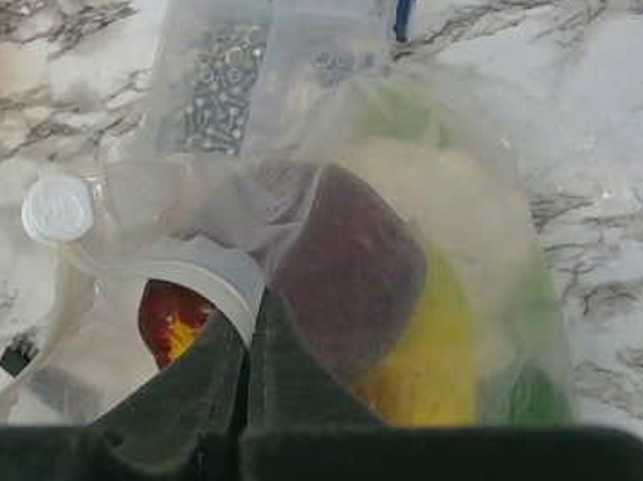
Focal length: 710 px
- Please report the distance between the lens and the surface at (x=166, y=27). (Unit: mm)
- 451 mm
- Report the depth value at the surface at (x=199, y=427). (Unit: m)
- 0.080 m
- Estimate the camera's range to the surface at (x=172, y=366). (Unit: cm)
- 10.3 cm
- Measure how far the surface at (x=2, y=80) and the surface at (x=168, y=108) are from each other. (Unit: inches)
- 5.4 in
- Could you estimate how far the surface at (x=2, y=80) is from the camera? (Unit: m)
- 0.485 m
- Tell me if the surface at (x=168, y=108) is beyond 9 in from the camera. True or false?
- True
